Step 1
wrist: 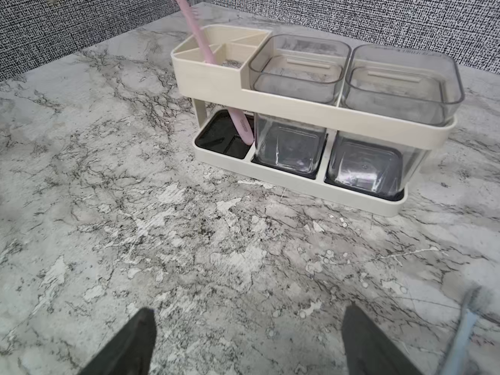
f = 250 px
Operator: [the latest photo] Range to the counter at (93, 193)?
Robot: 27.8 cm, roughly.
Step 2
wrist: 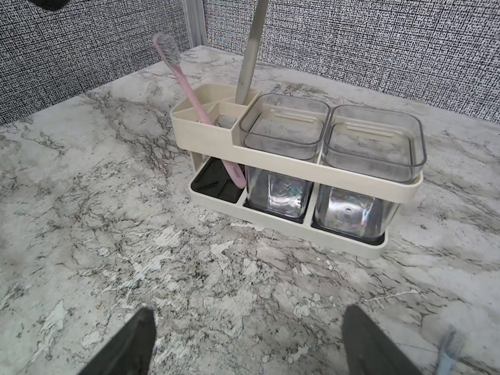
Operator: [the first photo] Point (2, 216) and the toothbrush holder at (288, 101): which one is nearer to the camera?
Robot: The toothbrush holder at (288, 101) is the nearer one.
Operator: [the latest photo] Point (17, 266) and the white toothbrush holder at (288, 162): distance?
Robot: Roughly 30.1 cm in a straight line.
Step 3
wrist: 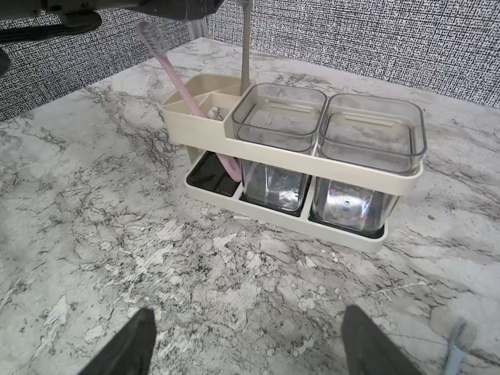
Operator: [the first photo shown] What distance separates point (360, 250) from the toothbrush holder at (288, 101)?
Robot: I get 13.5 cm.
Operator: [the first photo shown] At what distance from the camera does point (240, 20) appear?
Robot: 59.9 cm or so.
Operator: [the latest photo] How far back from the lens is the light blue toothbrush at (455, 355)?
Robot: Approximately 19.2 cm.
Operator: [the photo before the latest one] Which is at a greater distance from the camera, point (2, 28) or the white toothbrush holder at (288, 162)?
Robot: Point (2, 28), by depth.
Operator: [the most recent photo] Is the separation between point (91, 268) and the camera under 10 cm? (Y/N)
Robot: N
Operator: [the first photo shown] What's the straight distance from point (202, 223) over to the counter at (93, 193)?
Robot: Looks like 13.2 cm.
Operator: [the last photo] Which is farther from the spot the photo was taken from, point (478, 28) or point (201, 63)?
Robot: Point (201, 63).
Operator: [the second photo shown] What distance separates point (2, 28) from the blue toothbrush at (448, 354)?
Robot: Best guess: 76.0 cm.
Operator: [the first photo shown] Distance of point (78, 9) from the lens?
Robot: The depth is 50.9 cm.
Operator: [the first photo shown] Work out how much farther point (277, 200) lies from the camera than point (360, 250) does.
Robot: About 3.7 cm.
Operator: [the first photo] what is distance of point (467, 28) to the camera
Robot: Looks like 40.3 cm.
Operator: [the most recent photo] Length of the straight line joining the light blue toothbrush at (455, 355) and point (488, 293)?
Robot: 7.0 cm or so.
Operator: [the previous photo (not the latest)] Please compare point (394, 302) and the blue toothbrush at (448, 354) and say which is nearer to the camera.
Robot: The nearer one is the blue toothbrush at (448, 354).
